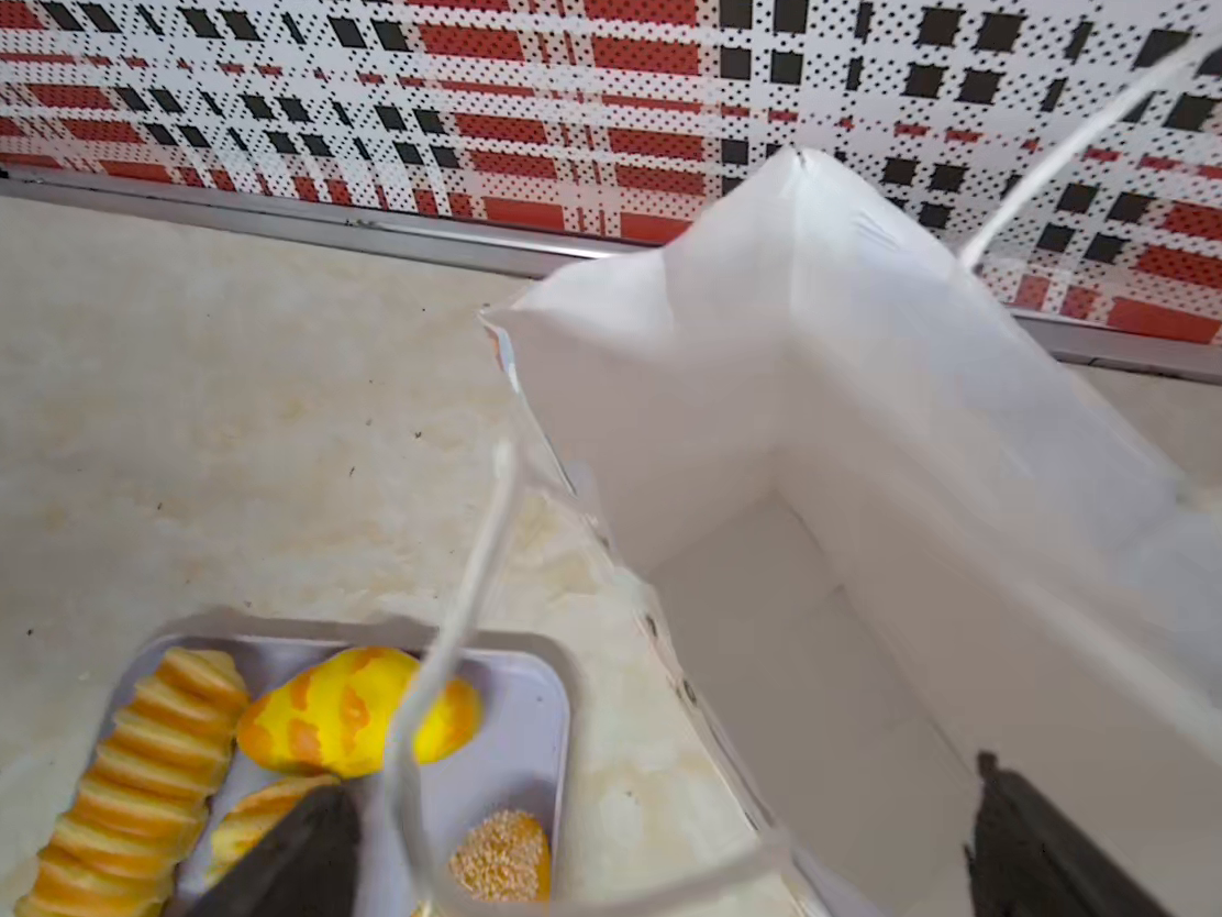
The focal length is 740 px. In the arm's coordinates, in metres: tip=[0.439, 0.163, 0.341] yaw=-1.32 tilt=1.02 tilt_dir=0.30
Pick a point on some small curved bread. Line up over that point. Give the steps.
Small curved bread: pixel (131, 821)
Spot straight below the gripper: (707, 890)
Error right in the image: about -0.287 m
Error up in the image: about 0.029 m
Image right, in the arm's axes = (cos(yaw), sin(yaw)) = (cos(-1.32), sin(-1.32)) = (0.248, -0.969)
Image up, in the arm's axes = (-sin(yaw), cos(yaw)) = (0.969, 0.248)
Move = error right * image right + error up * image up = -0.287 * (0.248, -0.969) + 0.029 * (0.969, 0.248) = (-0.043, 0.285) m
New position = tip + move = (0.439, 0.163) + (-0.043, 0.285) = (0.396, 0.448) m
Distance to move = sqrt((-0.043)^2 + 0.285^2) = 0.288 m
Lined up already (within 0.02 m)? 0.288 >= 0.02, so no
